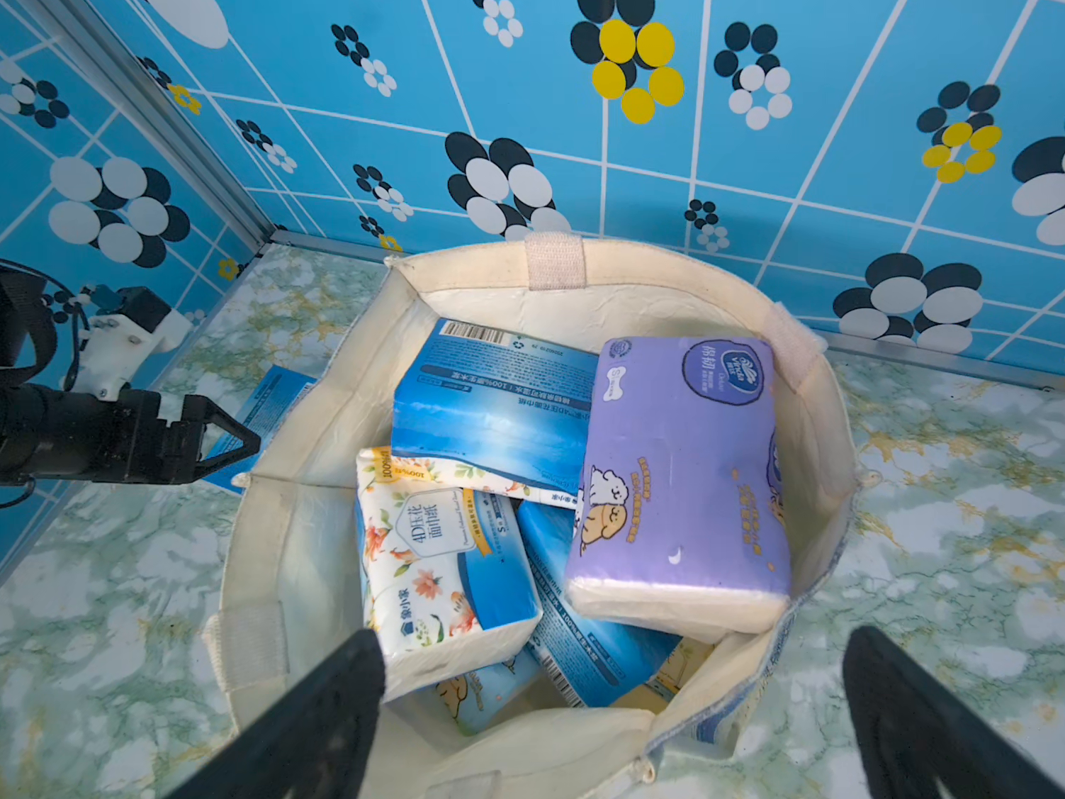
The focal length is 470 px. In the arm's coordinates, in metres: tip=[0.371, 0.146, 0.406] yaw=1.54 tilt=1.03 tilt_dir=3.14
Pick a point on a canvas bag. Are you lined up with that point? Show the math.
Canvas bag: pixel (572, 291)
Going straight down, the gripper lands at: (621, 693)
Gap right in the image ≈ -0.027 m
Gap up in the image ≈ 0.210 m
Image right, in the arm's axes = (cos(yaw), sin(yaw)) = (cos(1.54), sin(1.54)) = (0.031, 1.000)
Image up, in the arm's axes = (-sin(yaw), cos(yaw)) = (-1.000, 0.031)
Move = gap right × image right + gap up × image up = -0.027 × (0.031, 1.000) + 0.210 × (-1.000, 0.031) = (-0.211, -0.020) m
Target = tip + move = (0.371, 0.146) + (-0.211, -0.020) = (0.160, 0.126) m
Length of the move = √((-0.211)² + (-0.020)²) = 0.212 m
Lined up (within 0.02 m)? 0.212 ≥ 0.02, so no
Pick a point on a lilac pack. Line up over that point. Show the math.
Lilac pack: pixel (677, 563)
Going straight down, the gripper lands at: (621, 693)
Gap right in the image ≈ 0.027 m
Gap up in the image ≈ 0.042 m
Image right, in the arm's axes = (cos(yaw), sin(yaw)) = (cos(1.54), sin(1.54)) = (0.031, 1.000)
Image up, in the arm's axes = (-sin(yaw), cos(yaw)) = (-1.000, 0.031)
Move = gap right × image right + gap up × image up = 0.027 × (0.031, 1.000) + 0.042 × (-1.000, 0.031) = (-0.041, 0.028) m
Target = tip + move = (0.371, 0.146) + (-0.041, 0.028) = (0.330, 0.174) m
Length of the move = √((-0.041)² + 0.028²) = 0.050 m
Lined up before moving (within 0.02 m)? 0.050 ≥ 0.02, so no
